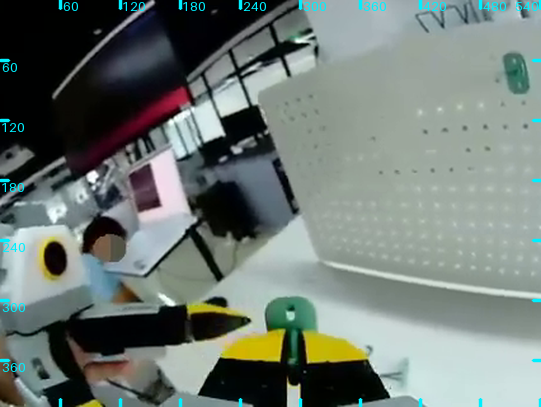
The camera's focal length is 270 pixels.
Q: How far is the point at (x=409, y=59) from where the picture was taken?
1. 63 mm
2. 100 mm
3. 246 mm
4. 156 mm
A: 3
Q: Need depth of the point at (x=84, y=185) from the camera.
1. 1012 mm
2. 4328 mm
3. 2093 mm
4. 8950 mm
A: 2
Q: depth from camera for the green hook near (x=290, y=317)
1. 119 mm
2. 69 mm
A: 1
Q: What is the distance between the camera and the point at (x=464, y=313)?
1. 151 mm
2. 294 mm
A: 2
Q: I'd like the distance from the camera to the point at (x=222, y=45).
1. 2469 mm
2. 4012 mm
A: 2
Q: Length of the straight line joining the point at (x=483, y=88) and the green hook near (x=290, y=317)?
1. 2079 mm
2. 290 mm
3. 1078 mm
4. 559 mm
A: 2
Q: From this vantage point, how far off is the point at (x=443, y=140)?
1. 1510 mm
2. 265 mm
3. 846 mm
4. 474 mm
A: 2
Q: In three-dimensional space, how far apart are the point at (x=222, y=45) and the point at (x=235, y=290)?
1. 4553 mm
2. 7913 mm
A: 1
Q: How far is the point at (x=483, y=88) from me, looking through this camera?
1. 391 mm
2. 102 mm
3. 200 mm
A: 3
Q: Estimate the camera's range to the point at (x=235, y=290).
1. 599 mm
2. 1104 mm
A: 1
